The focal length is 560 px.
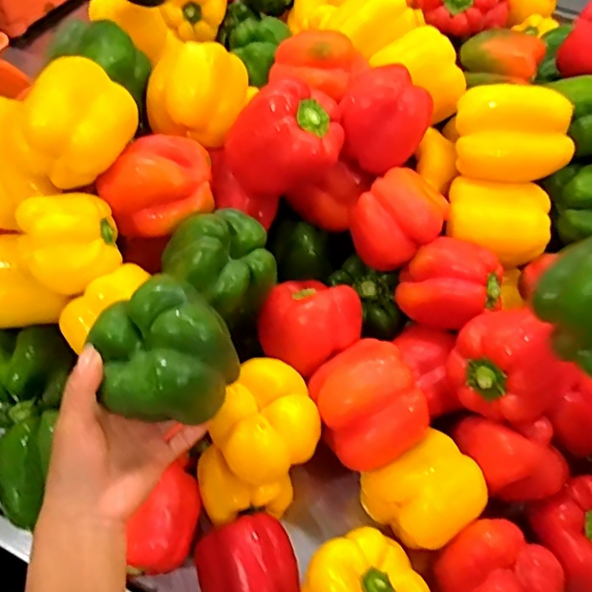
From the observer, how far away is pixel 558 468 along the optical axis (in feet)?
1.544

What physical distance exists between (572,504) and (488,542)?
88 mm

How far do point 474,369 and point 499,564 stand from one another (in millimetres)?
156

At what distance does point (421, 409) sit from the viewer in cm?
47.3

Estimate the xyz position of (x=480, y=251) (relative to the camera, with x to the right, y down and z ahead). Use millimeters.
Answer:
(172, -41, 520)

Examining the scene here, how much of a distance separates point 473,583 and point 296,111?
0.415 m

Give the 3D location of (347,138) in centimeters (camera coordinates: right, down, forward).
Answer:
(4.9, -14.9, 52.8)

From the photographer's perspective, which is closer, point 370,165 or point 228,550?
point 228,550

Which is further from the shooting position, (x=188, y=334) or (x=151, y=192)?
(x=151, y=192)

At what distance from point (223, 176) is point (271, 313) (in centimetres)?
14.8

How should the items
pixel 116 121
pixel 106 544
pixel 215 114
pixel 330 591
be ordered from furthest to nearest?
pixel 215 114 > pixel 116 121 > pixel 330 591 > pixel 106 544

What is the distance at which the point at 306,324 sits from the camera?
487 millimetres

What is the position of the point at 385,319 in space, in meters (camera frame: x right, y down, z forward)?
(0.090, 0.024, 0.563)

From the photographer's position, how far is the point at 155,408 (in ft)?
1.145

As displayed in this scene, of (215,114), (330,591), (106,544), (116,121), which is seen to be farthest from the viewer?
(215,114)

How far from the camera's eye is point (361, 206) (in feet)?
1.733

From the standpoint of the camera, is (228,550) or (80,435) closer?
(80,435)

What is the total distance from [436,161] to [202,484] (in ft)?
1.278

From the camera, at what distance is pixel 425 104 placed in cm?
52.5

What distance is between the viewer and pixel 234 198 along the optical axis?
544mm

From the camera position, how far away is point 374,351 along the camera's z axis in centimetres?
48.4

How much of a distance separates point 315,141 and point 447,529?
345 millimetres

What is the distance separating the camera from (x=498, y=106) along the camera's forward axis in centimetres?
53.5
